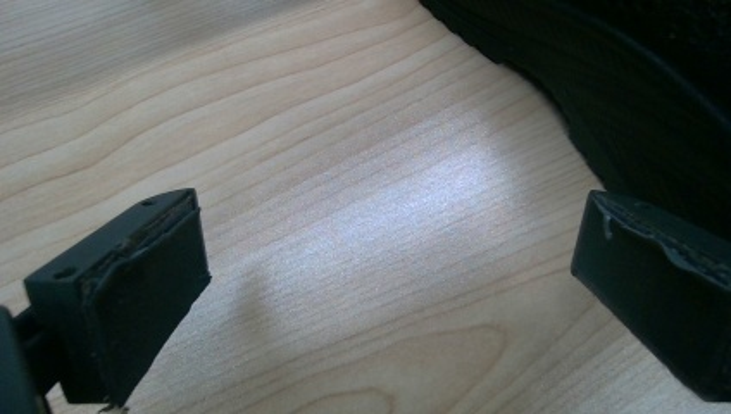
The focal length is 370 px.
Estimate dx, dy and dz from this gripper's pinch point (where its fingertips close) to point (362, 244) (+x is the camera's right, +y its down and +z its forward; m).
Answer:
(-0.011, 0.005, 0.005)

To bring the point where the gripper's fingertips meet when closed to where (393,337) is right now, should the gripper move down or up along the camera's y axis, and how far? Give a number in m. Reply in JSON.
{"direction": "down", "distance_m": 0.031}

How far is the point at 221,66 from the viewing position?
14.6cm

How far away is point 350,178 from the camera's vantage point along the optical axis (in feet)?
0.41

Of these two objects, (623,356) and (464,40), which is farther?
(464,40)

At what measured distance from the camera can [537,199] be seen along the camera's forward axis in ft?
0.41

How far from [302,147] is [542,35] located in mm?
88

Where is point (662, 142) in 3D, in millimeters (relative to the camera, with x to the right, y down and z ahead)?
(71, -15, 88)

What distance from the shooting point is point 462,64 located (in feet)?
0.48

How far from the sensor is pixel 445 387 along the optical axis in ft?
0.33

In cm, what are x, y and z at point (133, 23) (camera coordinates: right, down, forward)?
(-9.6, -7.7, 15.5)

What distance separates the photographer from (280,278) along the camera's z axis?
0.11 metres

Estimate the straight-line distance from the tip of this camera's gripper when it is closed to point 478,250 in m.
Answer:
0.03

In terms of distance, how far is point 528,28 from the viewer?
0.12 m

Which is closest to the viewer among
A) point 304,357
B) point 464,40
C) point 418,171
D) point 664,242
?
point 664,242

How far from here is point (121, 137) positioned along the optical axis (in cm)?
13.2

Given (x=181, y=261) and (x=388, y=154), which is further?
(x=388, y=154)

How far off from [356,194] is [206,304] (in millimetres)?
57

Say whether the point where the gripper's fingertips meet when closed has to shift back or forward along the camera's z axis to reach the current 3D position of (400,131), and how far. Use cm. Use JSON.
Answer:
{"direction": "forward", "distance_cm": 2.2}

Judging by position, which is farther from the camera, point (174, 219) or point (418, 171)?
point (418, 171)

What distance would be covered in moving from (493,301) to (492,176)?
42 millimetres

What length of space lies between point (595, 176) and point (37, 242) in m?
0.18

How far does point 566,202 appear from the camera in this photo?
0.12 metres

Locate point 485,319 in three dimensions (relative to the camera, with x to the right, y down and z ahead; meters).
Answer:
(0.035, 0.033, 0.108)

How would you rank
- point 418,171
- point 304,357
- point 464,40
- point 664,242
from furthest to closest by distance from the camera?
point 464,40 → point 418,171 → point 304,357 → point 664,242

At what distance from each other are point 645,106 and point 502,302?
0.07m

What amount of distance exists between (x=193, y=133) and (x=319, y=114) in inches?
1.79
